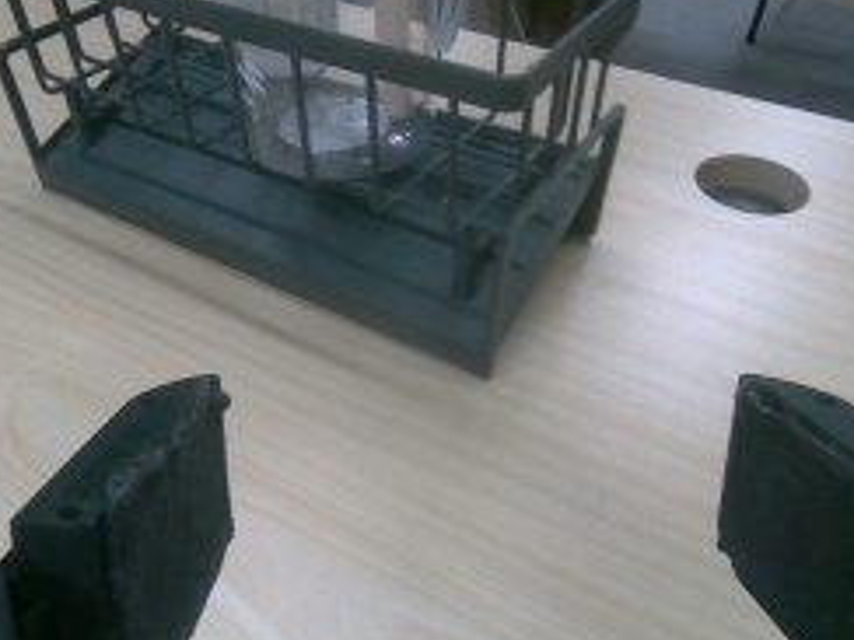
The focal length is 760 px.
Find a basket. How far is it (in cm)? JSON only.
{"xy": [414, 246], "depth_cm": 27.5}
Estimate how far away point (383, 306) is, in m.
0.267
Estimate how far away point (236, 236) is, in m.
0.293
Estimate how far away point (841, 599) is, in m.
0.076
